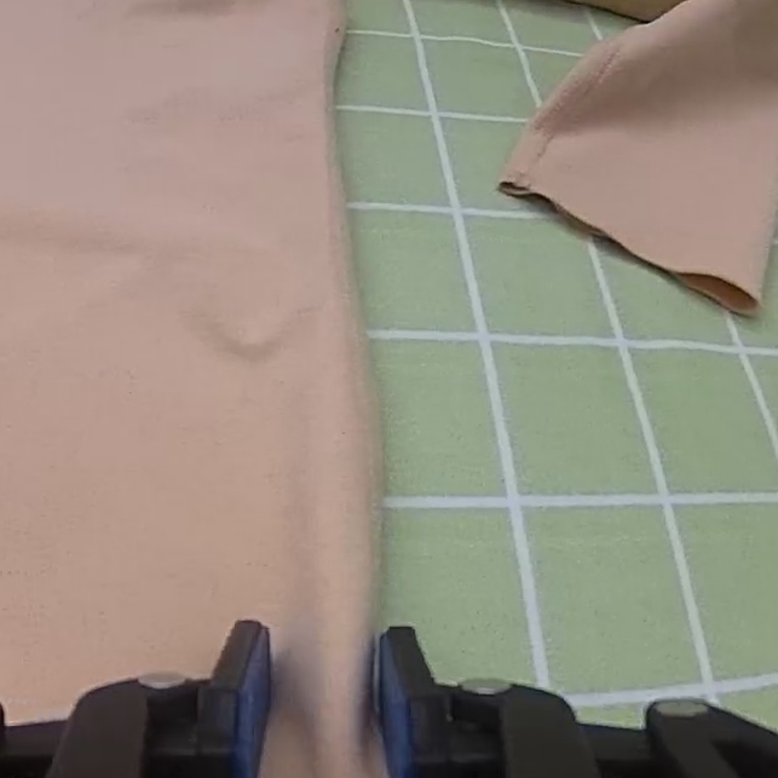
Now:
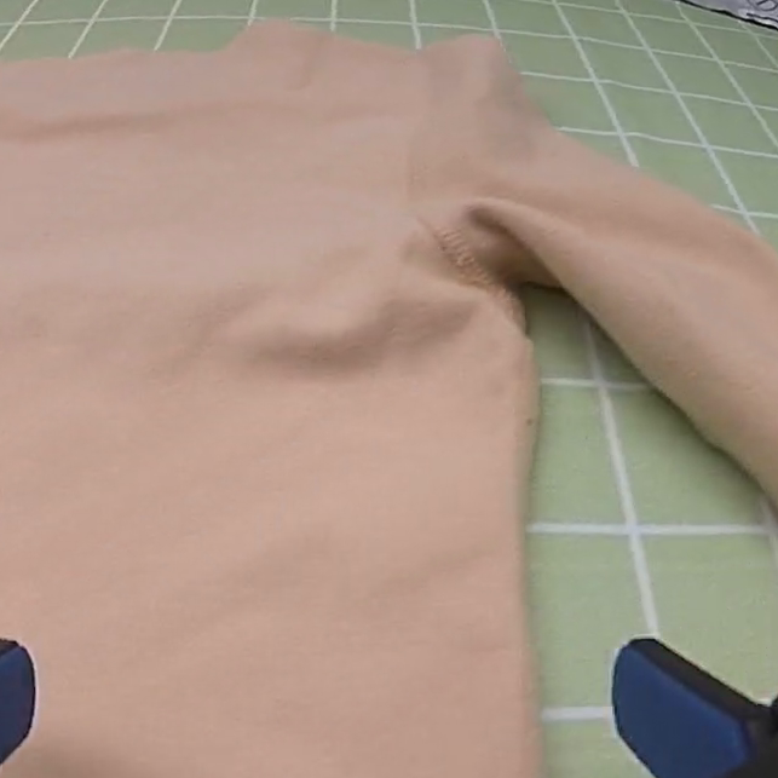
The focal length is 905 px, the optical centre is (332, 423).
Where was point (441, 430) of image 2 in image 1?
[290, 52]
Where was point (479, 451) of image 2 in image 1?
[318, 63]
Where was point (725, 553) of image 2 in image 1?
[506, 133]
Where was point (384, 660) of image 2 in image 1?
[243, 169]
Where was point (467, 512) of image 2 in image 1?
[307, 95]
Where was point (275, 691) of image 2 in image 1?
[164, 182]
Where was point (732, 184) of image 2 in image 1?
out of view
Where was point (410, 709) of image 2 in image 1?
[261, 195]
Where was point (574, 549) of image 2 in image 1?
[387, 121]
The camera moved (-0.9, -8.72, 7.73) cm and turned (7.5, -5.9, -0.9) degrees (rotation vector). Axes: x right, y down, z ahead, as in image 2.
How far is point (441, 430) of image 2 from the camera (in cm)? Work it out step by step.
In image 1: (290, 52)
Lens distortion: too large to triangulate
Depth by eye ≈ 21.9 cm
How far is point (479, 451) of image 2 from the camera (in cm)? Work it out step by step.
In image 1: (318, 63)
Lens distortion: too large to triangulate
Depth by eye ≈ 21.5 cm
